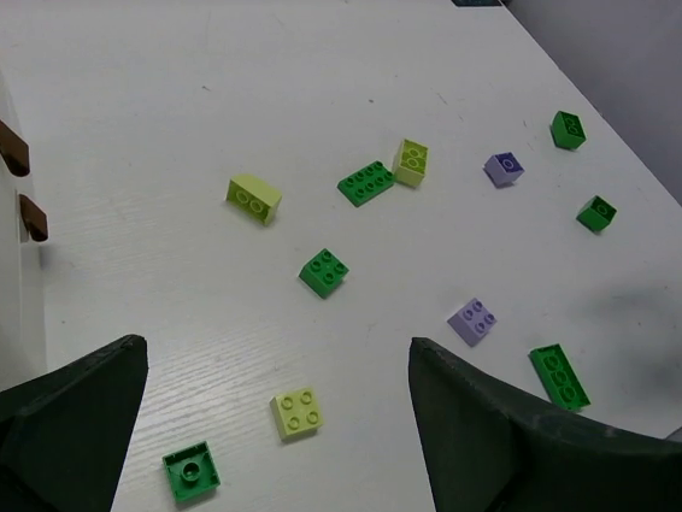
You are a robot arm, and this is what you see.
fingertip-nearest of the yellow-green lego at (x=257, y=198), the green lego at (x=559, y=380) = The yellow-green lego.
fingertip distance (the lavender lego at (x=471, y=322)) = 345 mm.
the yellow-green brick at (x=410, y=168) lateral side relative to the gripper = Right.
the yellow-green brick at (x=410, y=168) forward distance from tips along the gripper's pointing direction = 358 mm.
